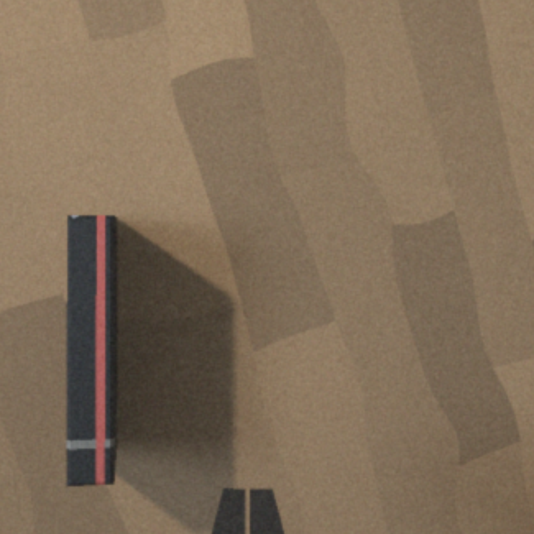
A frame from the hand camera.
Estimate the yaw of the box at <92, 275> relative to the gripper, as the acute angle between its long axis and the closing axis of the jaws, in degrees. 89
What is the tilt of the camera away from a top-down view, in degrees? 10
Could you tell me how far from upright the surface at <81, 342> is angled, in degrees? 90
